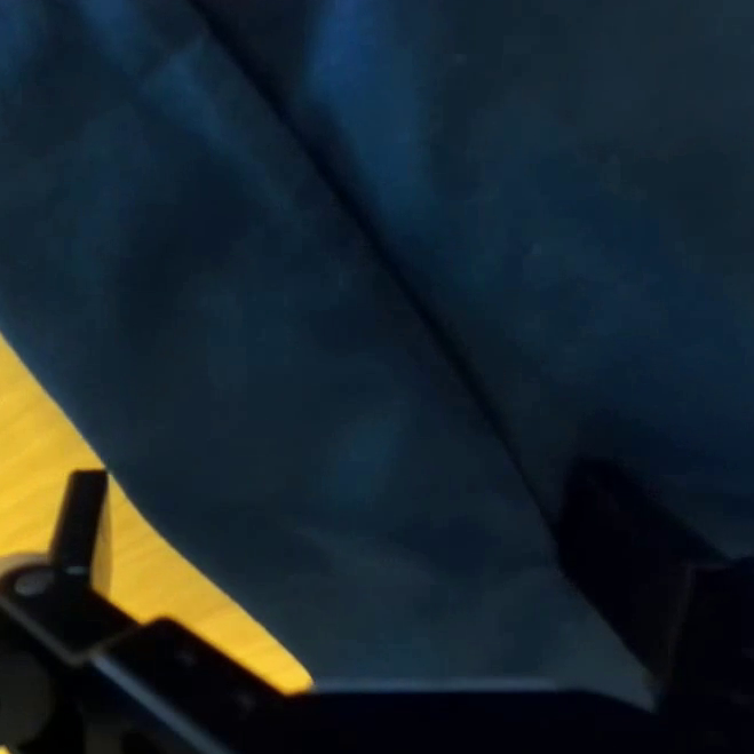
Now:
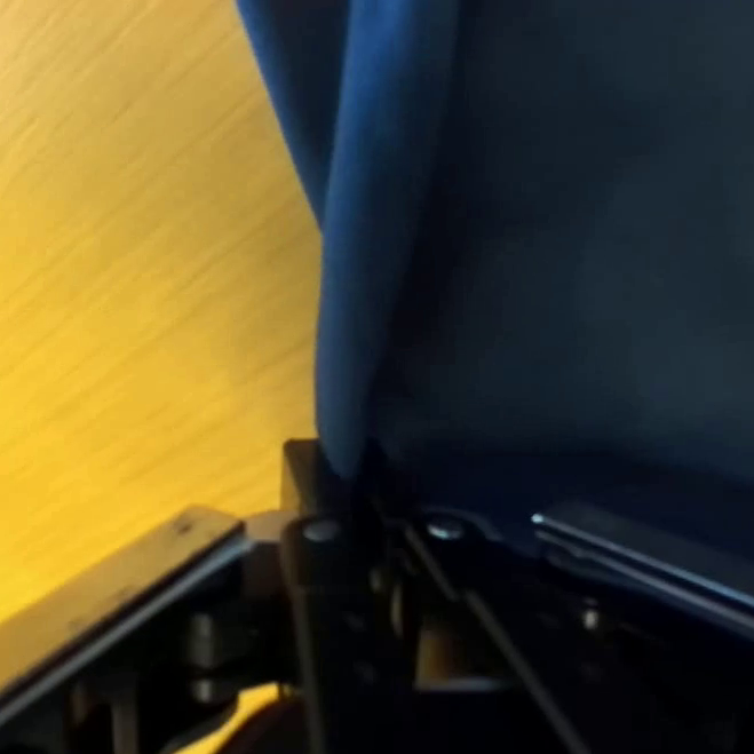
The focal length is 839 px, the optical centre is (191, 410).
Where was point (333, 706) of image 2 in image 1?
on the gripper
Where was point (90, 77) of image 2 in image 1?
out of view
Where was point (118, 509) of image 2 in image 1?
out of view
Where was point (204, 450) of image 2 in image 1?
out of view
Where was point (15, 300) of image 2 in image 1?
out of view
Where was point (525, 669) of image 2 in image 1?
on the gripper
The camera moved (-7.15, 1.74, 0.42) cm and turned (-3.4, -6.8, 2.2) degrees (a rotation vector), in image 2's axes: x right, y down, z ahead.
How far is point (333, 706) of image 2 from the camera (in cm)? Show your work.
Same point in image 1: it moves with the camera, so can't triangulate
Estimated depth ≈ 8.6 cm
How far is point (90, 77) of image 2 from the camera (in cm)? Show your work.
Same point in image 1: out of view, so can't triangulate
Estimated depth ≈ 17.5 cm
